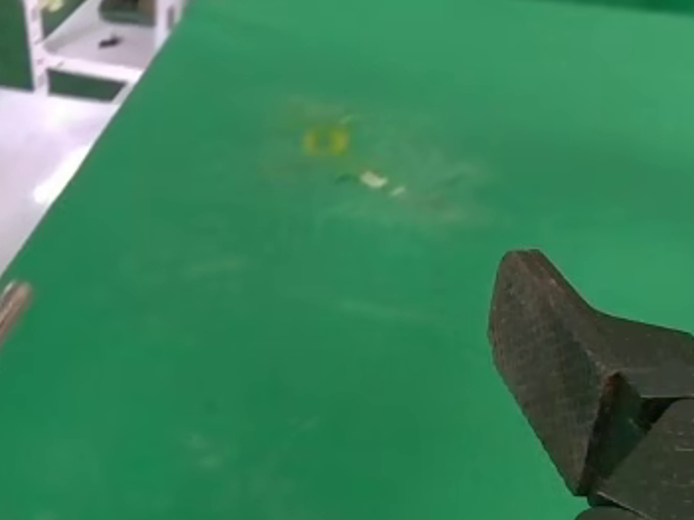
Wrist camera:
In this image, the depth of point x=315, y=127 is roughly 576 millimeters.
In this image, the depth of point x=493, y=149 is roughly 585 millimeters.
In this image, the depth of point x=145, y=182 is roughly 505 millimeters.
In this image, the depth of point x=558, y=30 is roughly 722 millimeters.
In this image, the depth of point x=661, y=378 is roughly 127 millimeters.
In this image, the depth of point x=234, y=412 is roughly 395 millimeters.
